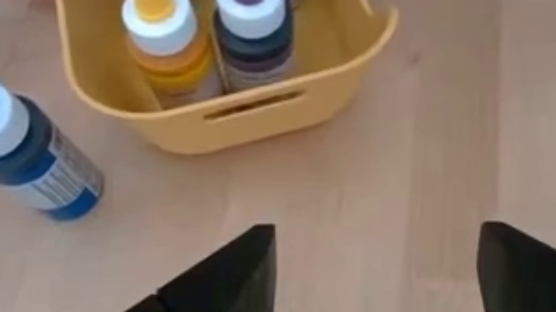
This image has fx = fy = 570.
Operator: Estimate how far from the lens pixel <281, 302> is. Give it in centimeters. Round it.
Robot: about 28 centimeters
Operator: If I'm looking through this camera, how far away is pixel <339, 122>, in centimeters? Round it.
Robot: about 32 centimeters
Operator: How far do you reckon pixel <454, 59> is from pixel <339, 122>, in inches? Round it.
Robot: about 3 inches
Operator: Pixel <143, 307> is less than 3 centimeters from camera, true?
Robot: no
